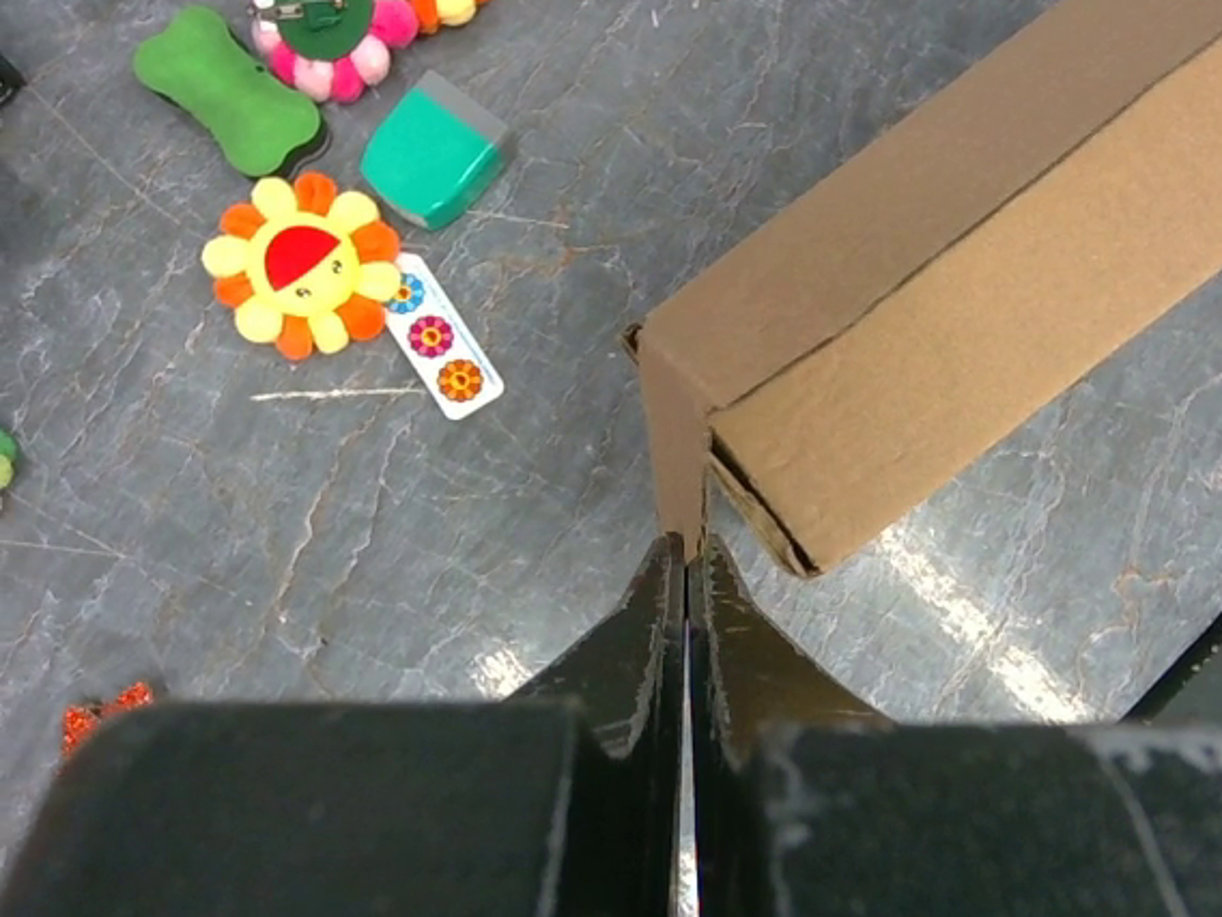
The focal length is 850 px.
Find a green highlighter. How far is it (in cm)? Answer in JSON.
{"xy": [435, 156], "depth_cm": 32.8}
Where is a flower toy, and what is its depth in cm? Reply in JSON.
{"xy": [302, 259], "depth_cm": 31.8}
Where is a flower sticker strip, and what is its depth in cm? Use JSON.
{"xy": [424, 323], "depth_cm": 33.8}
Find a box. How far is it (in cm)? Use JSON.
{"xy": [1076, 184], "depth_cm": 14.7}
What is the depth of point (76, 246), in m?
0.331
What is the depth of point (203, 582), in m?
0.321
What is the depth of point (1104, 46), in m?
0.158
